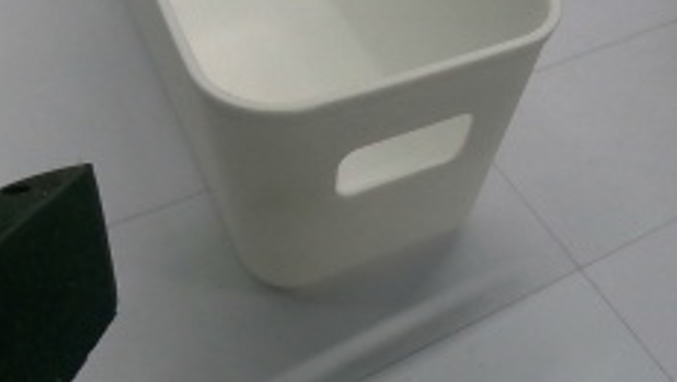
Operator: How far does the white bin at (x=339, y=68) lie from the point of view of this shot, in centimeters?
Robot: 28.5
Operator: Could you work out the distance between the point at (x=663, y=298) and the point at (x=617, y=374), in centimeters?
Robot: 3.8
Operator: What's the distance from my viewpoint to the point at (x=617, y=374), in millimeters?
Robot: 201
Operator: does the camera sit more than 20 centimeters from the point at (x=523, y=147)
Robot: Yep
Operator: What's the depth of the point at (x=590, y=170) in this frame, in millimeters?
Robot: 255
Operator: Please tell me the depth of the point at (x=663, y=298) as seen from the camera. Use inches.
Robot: 8.6
